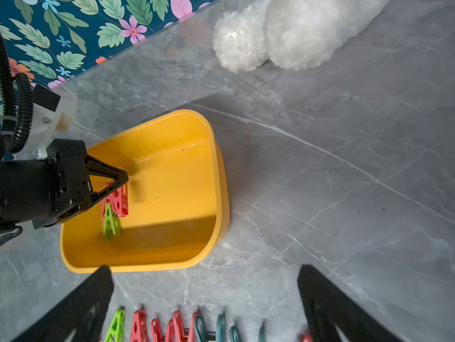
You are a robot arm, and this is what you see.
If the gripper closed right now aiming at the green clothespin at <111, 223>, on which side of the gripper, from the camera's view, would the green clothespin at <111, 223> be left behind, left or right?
left
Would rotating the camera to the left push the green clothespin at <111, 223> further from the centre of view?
no
